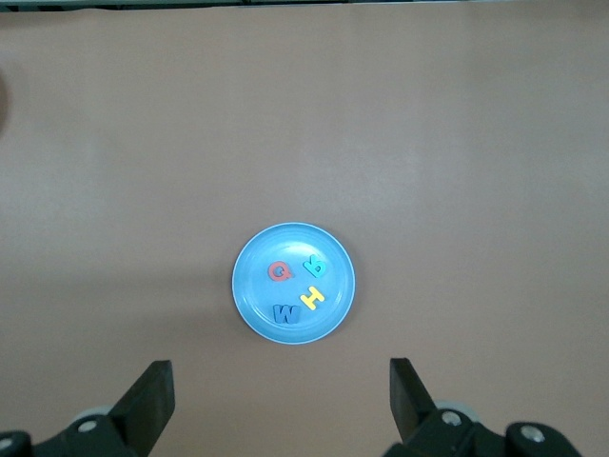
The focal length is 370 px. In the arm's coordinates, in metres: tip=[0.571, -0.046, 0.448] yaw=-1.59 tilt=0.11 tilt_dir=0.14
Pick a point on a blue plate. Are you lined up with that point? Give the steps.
Blue plate: pixel (292, 273)
Where the gripper would land: (302, 262)
Offset right in the image ≈ -0.017 m
Offset up in the image ≈ -0.017 m
Image right, in the arm's axes = (cos(yaw), sin(yaw)) = (cos(-1.59), sin(-1.59)) = (-0.019, -1.000)
Image up, in the arm's axes = (-sin(yaw), cos(yaw)) = (1.000, -0.019)
Move = offset right * image right + offset up * image up = -0.017 * (-0.019, -1.000) + (-0.017) * (1.000, -0.019) = (-0.017, 0.017) m
New position = tip + move = (0.571, -0.046) + (-0.017, 0.017) = (0.554, -0.029) m
Distance to move = sqrt((-0.017)^2 + 0.017^2) = 0.024 m
Lined up (within 0.02 m)? 0.024 >= 0.02, so no
